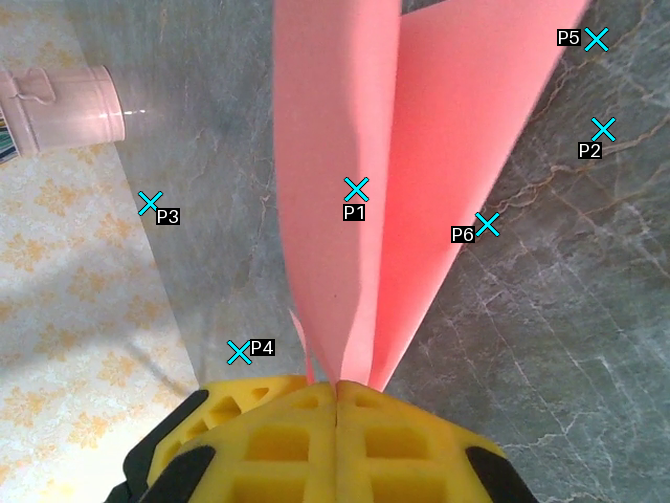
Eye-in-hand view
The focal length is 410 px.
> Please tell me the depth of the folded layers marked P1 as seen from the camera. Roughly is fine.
11 centimetres from the camera.
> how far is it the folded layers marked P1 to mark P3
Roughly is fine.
That's roughly 48 centimetres.
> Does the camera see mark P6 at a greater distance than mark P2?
yes
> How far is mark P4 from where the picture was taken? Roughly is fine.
Estimated at 39 centimetres.
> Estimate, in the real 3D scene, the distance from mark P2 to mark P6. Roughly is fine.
Straight line: 4 centimetres.
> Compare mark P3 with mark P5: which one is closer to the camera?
Closer: mark P5
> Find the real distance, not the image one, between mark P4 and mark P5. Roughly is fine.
My estimate is 36 centimetres.
